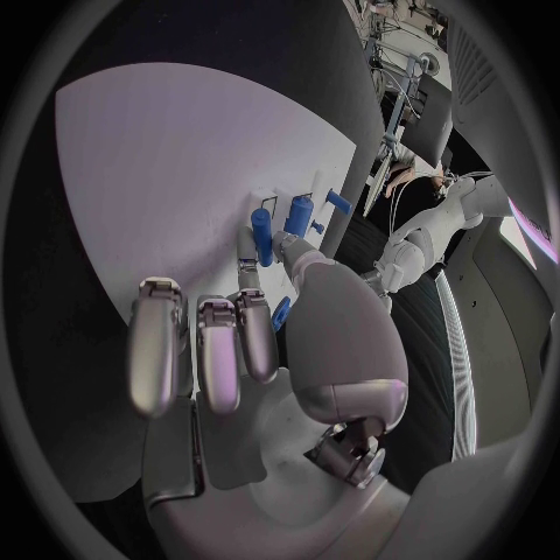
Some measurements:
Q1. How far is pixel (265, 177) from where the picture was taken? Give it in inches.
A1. about 4.9 in

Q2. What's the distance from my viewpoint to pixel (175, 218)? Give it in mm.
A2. about 79 mm

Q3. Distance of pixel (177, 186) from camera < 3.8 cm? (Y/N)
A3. N

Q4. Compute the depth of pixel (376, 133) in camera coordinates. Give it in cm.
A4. about 34.6 cm

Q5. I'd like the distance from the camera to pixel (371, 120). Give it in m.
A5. about 0.265 m

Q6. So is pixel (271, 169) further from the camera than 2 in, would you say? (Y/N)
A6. Y

